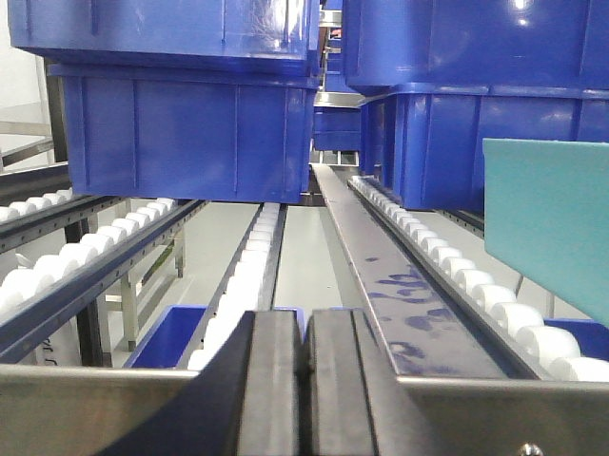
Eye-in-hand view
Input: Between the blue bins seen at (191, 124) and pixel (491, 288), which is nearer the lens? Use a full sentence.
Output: Of the two, pixel (491, 288) and the blue bins seen at (191, 124), the one nearest the camera is pixel (491, 288).
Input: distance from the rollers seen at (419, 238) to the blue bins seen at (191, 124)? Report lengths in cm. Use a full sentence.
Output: The distance of the rollers seen at (419, 238) from the blue bins seen at (191, 124) is about 33.1 cm.
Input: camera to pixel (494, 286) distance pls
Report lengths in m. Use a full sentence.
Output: The z-distance from the camera to pixel (494, 286) is 0.300 m.
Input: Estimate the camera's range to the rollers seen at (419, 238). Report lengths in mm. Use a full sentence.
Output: From where the picture was taken, the rollers seen at (419, 238) is about 453 mm away.
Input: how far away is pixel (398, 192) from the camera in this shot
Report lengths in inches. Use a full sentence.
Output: Pixel (398, 192) is at a depth of 25.9 in.
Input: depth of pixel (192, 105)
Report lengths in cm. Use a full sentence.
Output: The range from the camera to pixel (192, 105) is 60.7 cm.
